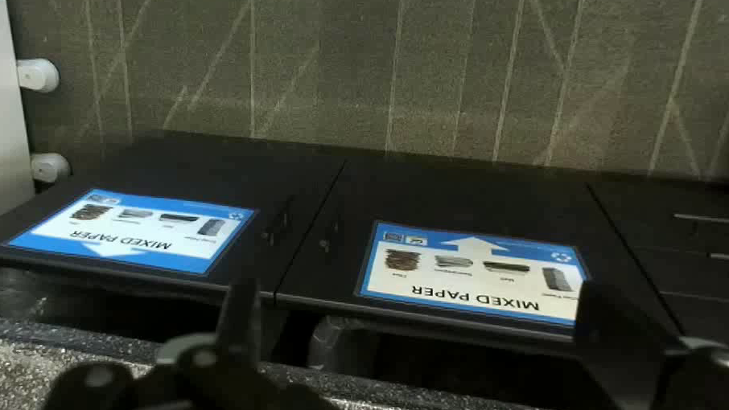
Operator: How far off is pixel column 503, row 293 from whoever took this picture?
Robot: 73.1 cm
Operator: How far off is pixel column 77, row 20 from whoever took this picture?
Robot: 129.5 cm
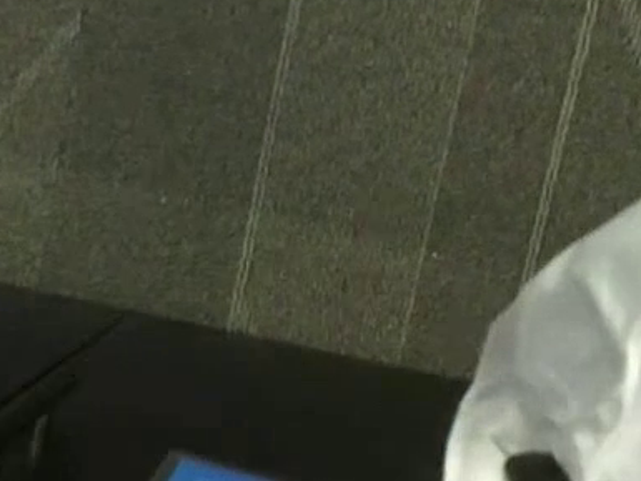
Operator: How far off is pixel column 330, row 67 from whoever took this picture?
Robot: 98.7 cm
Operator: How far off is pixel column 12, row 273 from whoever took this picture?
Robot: 100.9 cm
